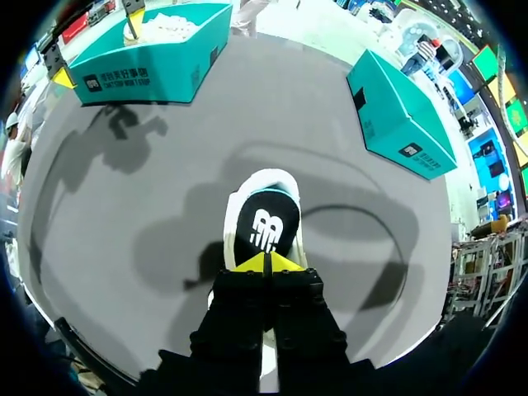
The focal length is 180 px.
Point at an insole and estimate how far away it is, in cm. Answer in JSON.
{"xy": [270, 216], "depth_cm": 16.3}
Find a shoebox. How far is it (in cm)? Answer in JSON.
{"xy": [402, 128], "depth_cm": 26.1}
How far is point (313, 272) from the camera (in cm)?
7.6
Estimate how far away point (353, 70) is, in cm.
40.3
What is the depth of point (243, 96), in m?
0.32
